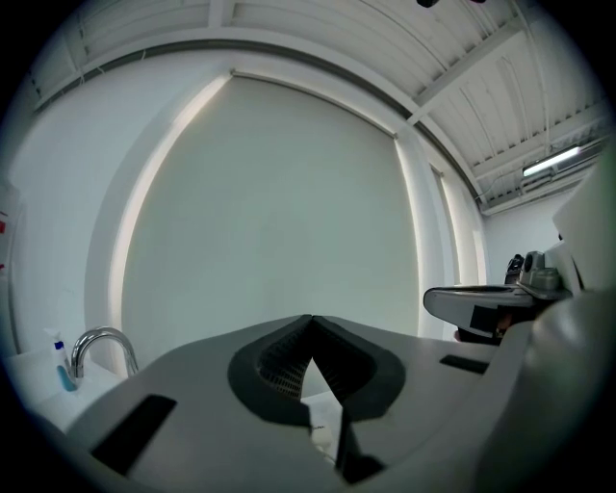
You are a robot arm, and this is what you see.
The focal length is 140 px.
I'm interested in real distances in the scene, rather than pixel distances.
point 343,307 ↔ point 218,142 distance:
90 centimetres
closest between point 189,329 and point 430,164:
point 189,329
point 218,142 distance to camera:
50 centimetres
